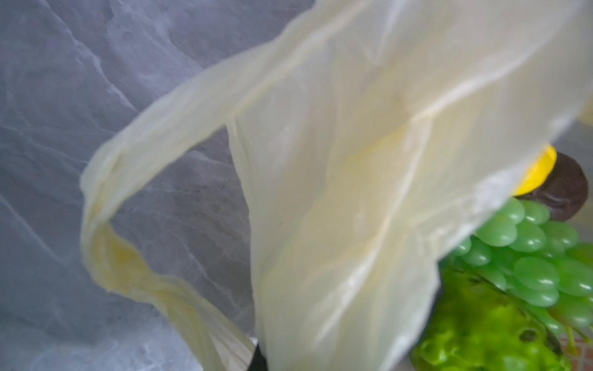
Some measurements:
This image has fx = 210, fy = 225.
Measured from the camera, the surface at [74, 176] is 10.8 centimeters away.
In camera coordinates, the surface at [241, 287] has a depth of 12.4 centimeters.
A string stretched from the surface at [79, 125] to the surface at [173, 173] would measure 5.2 centimeters.
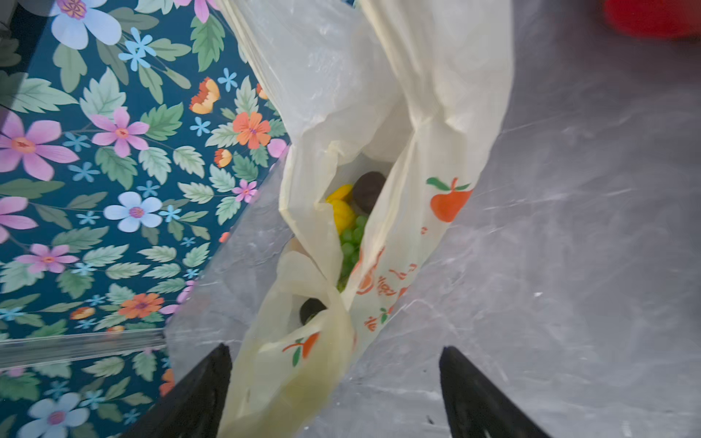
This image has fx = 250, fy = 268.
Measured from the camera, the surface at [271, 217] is 52.6 centimeters away.
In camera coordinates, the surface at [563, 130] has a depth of 29.0 centimeters.
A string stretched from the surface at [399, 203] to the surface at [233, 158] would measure 45.8 centimeters.
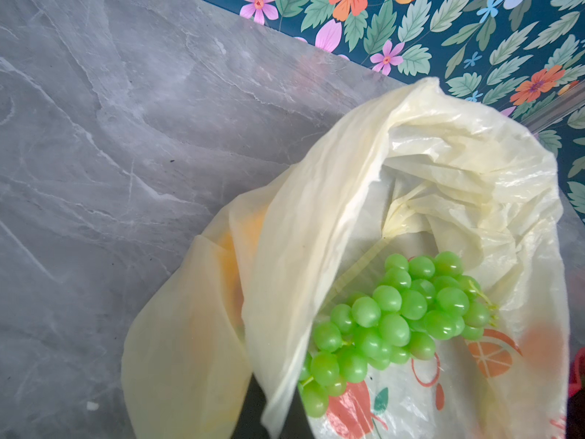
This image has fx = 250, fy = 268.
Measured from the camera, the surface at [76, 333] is 12.8 centimeters away.
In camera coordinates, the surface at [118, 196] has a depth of 16.6 centimeters.
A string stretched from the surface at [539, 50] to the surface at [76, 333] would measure 77.7 centimeters.
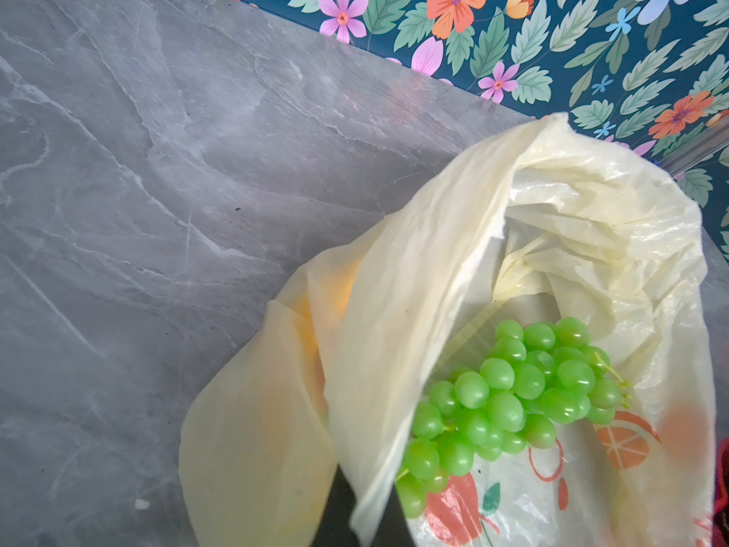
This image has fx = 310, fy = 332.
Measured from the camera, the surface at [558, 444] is 22.2 centimeters away.
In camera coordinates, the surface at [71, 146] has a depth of 18.8 centimeters.
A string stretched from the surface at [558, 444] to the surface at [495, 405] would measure 10.8 centimeters.
